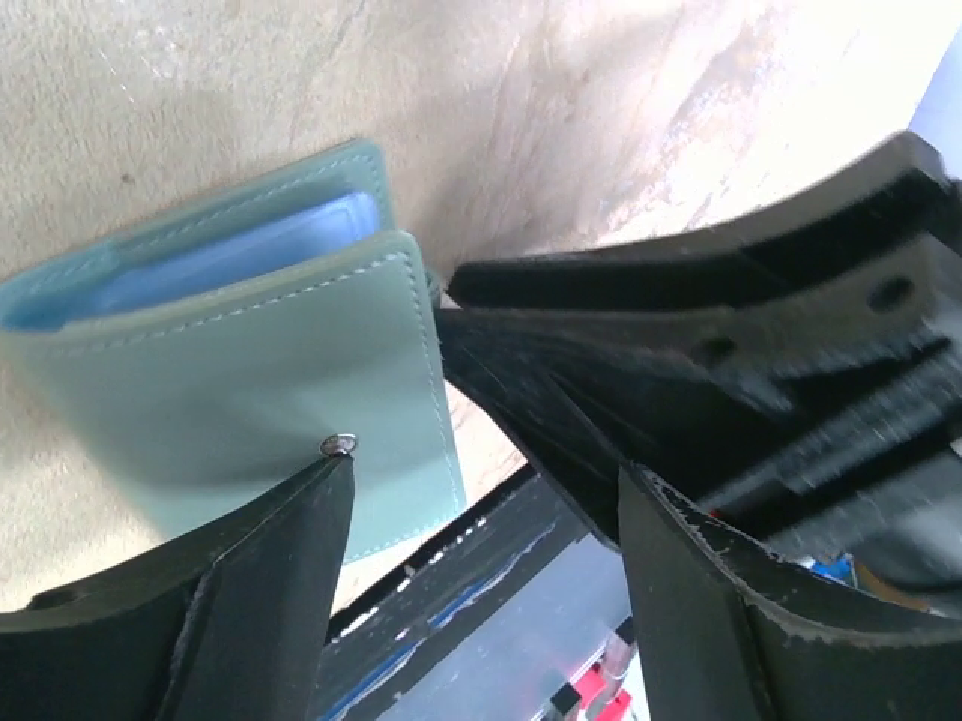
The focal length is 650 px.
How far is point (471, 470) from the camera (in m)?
0.28
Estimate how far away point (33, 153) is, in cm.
10.2
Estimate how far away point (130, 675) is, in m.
0.06
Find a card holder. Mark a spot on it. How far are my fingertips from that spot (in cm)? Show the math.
Where the fingertips would meet: pixel (481, 472), depth ≈ 14.8 cm
Card holder: pixel (221, 338), depth ≈ 11.5 cm
Ahead = object depth - fingertip depth = 11.5 - 14.8 = -3.3 cm
Right of the fingertips ≈ -4.5 cm
Down from the fingertips ≈ -2.9 cm
Distance = √(ahead² + right² + down²) = √((-3.3)² + (-4.5)² + (-2.9)²) = 6.3 cm
